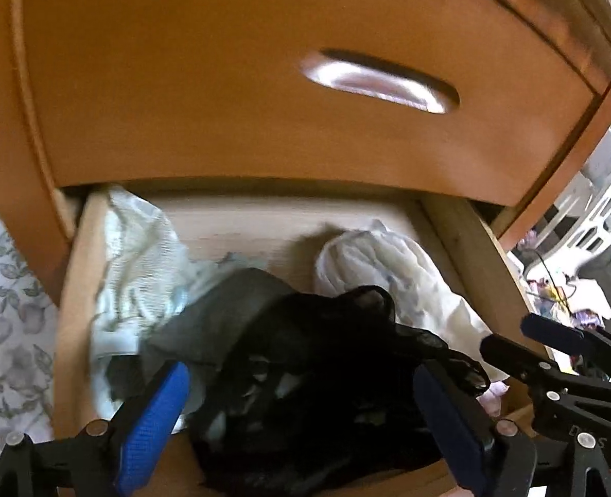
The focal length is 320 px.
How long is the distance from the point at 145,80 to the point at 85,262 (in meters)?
0.114

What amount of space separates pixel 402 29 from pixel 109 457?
0.199 meters

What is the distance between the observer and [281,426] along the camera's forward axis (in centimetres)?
15.7

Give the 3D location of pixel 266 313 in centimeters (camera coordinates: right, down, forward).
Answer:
(-2.3, 3.9, 18.8)

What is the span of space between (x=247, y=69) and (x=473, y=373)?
213 millimetres

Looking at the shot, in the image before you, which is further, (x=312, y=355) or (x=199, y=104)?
(x=312, y=355)

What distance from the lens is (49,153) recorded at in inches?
4.91

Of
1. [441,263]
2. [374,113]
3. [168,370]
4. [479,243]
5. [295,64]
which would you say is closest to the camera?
[168,370]

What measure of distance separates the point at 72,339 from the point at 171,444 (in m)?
0.086

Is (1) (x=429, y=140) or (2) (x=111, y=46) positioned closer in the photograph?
(2) (x=111, y=46)

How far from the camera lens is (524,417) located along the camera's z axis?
17.4cm

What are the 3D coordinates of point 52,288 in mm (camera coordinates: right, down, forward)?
(-203, 26, 192)

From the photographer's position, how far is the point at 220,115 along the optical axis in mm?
145

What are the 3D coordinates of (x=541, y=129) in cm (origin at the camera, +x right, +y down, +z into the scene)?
(18.5, -9.9, 18.5)

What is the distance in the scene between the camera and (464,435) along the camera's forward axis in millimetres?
67

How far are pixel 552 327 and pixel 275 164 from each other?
21.8 cm

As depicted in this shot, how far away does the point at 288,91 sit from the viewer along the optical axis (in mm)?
144

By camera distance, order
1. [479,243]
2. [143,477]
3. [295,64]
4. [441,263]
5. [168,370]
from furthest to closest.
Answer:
[441,263] > [479,243] > [295,64] > [168,370] > [143,477]

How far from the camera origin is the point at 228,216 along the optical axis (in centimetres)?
29.2

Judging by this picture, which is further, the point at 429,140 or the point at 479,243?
the point at 479,243

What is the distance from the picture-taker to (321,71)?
0.138 metres

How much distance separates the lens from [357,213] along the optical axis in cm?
34.3

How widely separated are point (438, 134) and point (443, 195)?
181mm
